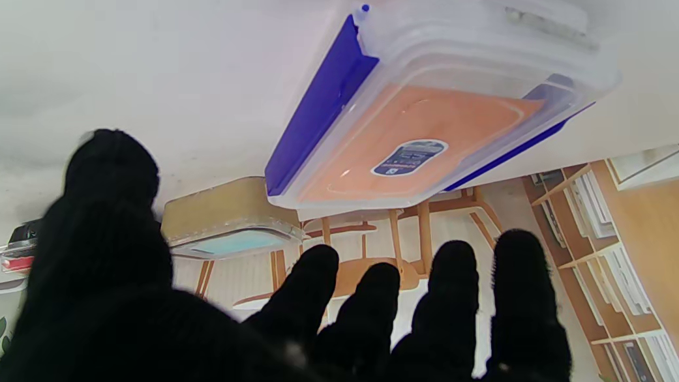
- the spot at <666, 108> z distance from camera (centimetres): 38
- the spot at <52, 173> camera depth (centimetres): 31
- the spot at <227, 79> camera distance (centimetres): 23
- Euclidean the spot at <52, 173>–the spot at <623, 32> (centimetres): 47
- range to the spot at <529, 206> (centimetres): 64
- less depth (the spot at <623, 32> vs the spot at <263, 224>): spot at <623, 32>
